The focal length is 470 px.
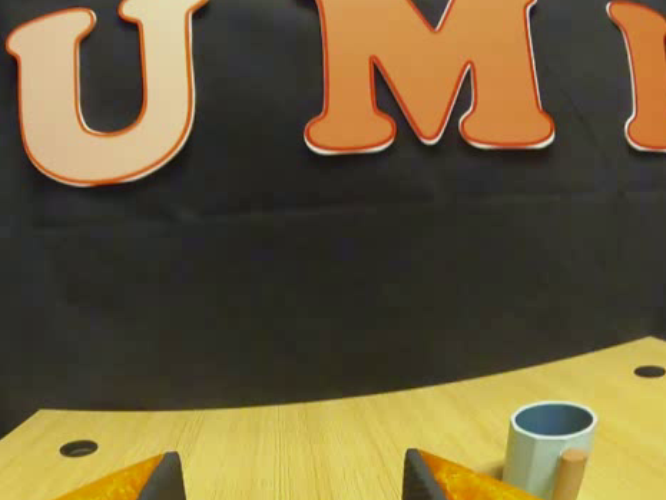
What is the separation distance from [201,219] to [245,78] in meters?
0.223

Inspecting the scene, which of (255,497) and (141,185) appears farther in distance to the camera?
(141,185)

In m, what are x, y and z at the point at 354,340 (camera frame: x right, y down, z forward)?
(0.032, 0.146, 0.641)

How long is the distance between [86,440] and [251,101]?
0.567 metres

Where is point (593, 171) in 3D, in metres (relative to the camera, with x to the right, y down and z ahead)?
(0.406, -0.138, 0.620)

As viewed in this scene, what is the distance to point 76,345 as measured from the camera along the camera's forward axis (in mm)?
606

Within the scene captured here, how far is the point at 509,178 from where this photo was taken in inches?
24.21

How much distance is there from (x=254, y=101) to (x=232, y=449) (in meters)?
0.506

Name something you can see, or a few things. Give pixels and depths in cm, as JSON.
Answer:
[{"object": "cup", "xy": [549, 446], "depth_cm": 31.6}, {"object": "wooden desktop", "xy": [239, 479], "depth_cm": 44.1}]

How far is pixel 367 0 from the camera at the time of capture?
1.793ft

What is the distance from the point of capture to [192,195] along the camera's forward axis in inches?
22.78

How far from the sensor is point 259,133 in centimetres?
57.1

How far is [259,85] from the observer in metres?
0.559

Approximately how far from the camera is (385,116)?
58.1 centimetres

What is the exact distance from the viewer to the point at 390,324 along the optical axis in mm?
641

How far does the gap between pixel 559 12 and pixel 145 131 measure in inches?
25.88

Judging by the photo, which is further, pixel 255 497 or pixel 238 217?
pixel 238 217
